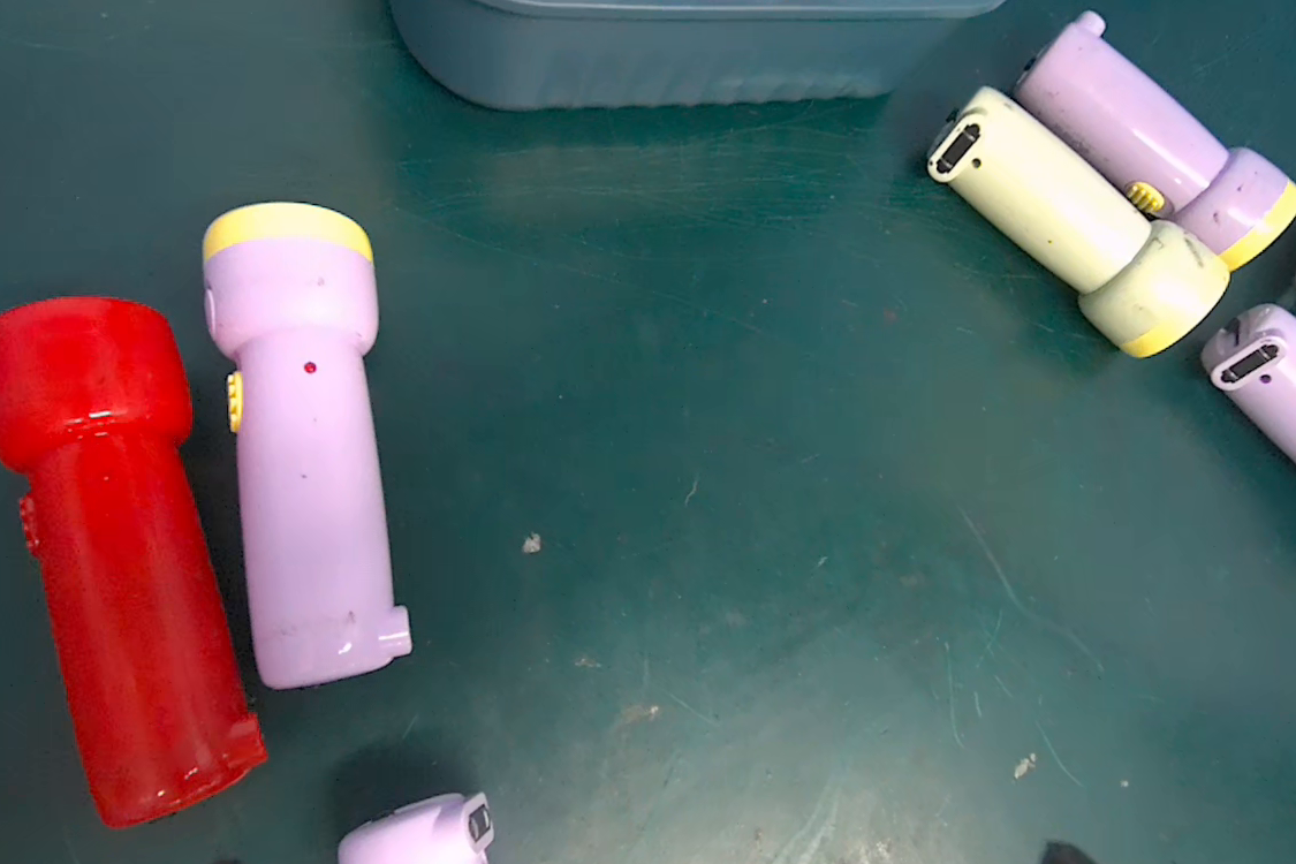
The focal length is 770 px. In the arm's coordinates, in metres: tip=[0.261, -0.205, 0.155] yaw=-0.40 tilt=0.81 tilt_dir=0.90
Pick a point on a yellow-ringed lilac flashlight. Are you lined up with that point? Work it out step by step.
Yellow-ringed lilac flashlight: pixel (303, 447)
Going straight down, the gripper lands at: (512, 735)
Error right in the picture ≈ -0.059 m
Error up in the picture ≈ 0.068 m
Picture right, in the arm's axes = (cos(yaw), sin(yaw)) = (cos(-0.40), sin(-0.40)) = (0.921, -0.389)
Picture up, in the arm's axes = (-sin(yaw), cos(yaw)) = (0.389, 0.921)
Move = error right · picture right + error up · picture up = -0.059 · (0.921, -0.389) + 0.068 · (0.389, 0.921) = (-0.028, 0.086) m
Target = tip + move = (0.261, -0.205) + (-0.028, 0.086) = (0.233, -0.119) m
Distance to move = √((-0.028)² + 0.086²) = 0.090 m
Lined up (within 0.02 m)? 0.090 ≥ 0.02, so no
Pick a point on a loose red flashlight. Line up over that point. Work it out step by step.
Loose red flashlight: pixel (110, 553)
Going straight down, the gripper lands at: (512, 735)
Error right in the picture ≈ -0.098 m
Error up in the picture ≈ 0.042 m
Picture right, in the arm's axes = (cos(yaw), sin(yaw)) = (cos(-0.40), sin(-0.40)) = (0.921, -0.389)
Picture up, in the arm's axes = (-sin(yaw), cos(yaw)) = (0.389, 0.921)
Move = error right · picture right + error up · picture up = -0.098 · (0.921, -0.389) + 0.042 · (0.389, 0.921) = (-0.074, 0.077) m
Target = tip + move = (0.261, -0.205) + (-0.074, 0.077) = (0.187, -0.128) m
Distance to move = √((-0.074)² + 0.077²) = 0.107 m
Lined up already (within 0.02 m)? 0.107 ≥ 0.02, so no
